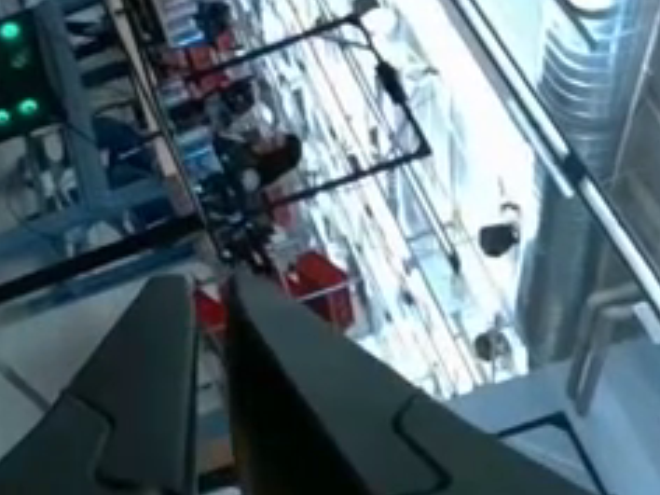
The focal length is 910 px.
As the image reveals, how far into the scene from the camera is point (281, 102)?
4.32 m

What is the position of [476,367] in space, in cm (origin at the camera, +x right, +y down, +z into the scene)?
(68.4, 58.2, 481.7)

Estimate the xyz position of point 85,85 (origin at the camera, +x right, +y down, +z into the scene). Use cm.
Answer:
(-104.4, -69.7, 375.2)

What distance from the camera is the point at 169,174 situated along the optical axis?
3532mm

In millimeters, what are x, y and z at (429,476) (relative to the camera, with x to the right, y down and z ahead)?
(6, 16, 67)

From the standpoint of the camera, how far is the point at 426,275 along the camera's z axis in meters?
4.86

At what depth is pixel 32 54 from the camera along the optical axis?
357.6cm

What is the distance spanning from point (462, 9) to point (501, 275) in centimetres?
130.6

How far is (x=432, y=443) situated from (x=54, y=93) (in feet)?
12.14

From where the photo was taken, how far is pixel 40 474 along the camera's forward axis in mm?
61

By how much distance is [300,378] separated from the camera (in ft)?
0.27

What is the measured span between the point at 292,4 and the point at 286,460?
4625mm

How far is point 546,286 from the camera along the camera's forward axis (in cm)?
459.4

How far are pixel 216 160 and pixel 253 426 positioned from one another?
12.495 ft

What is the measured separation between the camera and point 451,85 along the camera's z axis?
15.294ft

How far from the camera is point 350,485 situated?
0.226ft

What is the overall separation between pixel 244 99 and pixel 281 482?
398.7 centimetres
